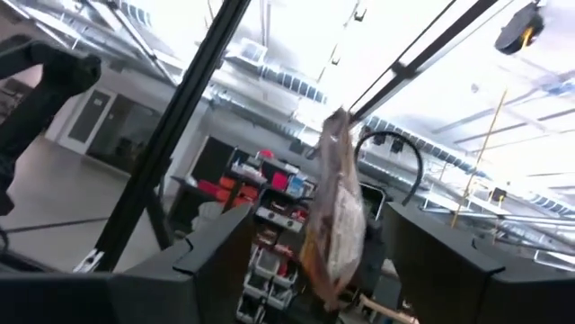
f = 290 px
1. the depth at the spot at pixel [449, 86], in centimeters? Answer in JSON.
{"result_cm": 309.7}
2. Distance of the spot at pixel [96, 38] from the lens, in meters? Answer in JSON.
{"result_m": 4.385}
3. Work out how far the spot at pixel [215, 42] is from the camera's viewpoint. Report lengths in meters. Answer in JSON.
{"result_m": 0.526}
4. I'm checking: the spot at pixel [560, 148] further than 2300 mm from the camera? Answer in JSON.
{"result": true}
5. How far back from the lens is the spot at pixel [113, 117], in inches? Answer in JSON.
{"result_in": 181.6}
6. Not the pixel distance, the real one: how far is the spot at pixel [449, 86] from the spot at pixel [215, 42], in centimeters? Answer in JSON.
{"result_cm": 322.7}
